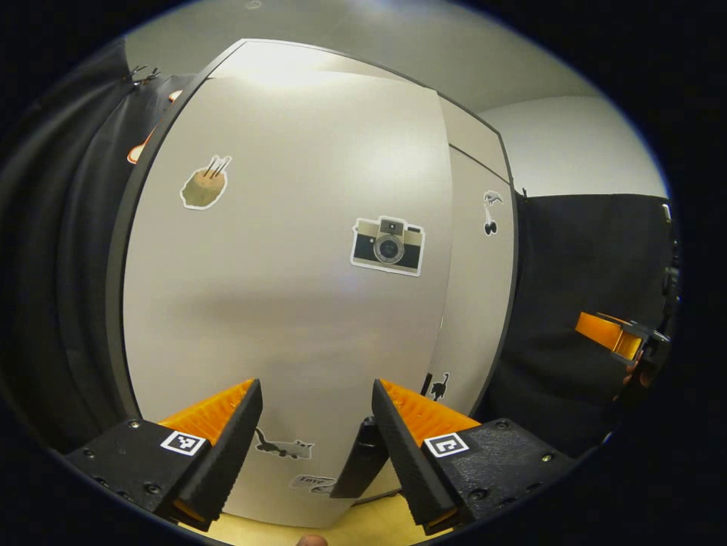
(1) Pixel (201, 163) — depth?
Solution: Around 0.131m.
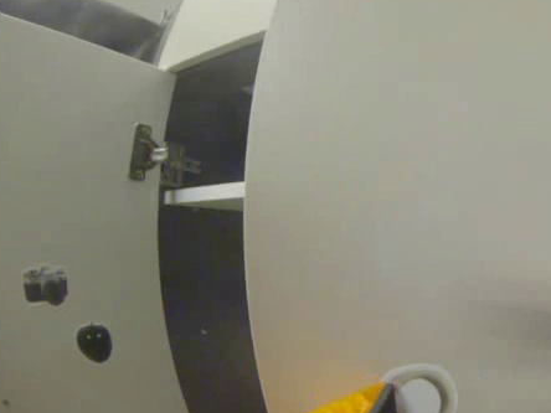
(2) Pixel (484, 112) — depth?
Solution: Around 0.148m.
